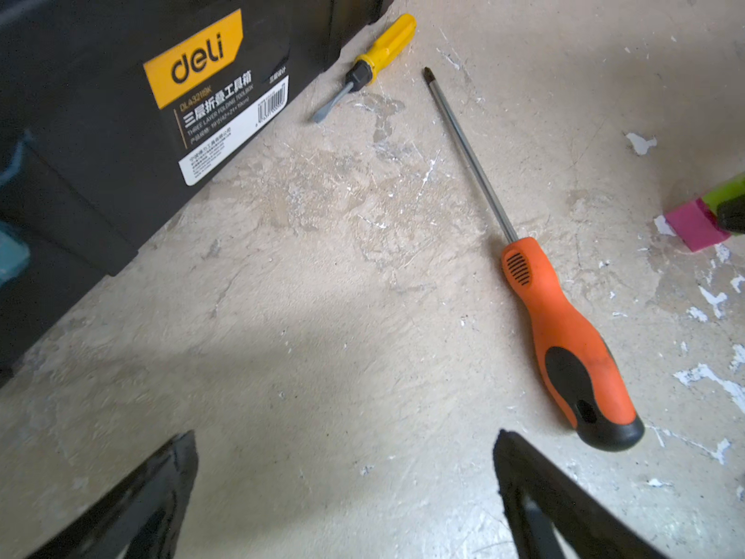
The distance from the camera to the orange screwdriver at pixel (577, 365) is 6 inches.
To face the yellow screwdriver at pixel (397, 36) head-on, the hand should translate 1 inch to the right and 5 inches up.
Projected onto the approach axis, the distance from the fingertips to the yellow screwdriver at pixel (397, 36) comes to 9 inches.
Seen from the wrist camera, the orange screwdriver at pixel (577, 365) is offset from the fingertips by 4 inches to the right.
